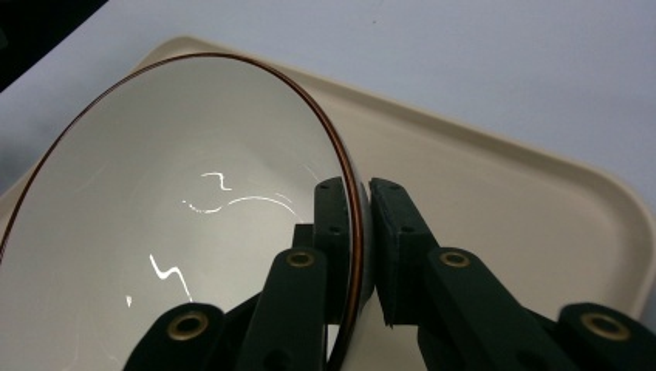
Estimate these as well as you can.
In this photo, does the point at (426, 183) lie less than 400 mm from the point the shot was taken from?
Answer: Yes
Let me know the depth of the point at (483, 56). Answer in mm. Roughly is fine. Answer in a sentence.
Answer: That's 210 mm.
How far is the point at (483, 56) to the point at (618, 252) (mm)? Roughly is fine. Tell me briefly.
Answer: Roughly 132 mm.
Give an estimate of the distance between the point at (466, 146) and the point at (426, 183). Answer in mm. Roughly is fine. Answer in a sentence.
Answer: I'd say 30 mm.
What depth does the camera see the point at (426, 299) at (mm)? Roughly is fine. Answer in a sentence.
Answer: It's 73 mm away.
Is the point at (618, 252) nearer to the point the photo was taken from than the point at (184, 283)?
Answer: Yes
